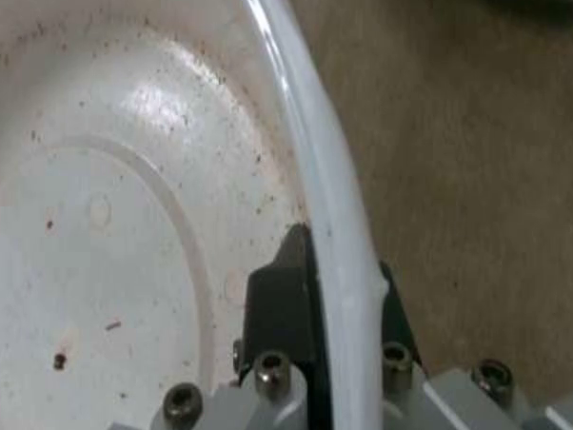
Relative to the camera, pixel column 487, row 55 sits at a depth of 65 cm.
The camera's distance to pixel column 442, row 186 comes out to 67 cm.
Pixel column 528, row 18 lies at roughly 63 cm from the camera.
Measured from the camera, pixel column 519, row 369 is 64 cm away.
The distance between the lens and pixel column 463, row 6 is 66 cm.
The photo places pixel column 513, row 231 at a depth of 64 cm.
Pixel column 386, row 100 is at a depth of 70 cm.
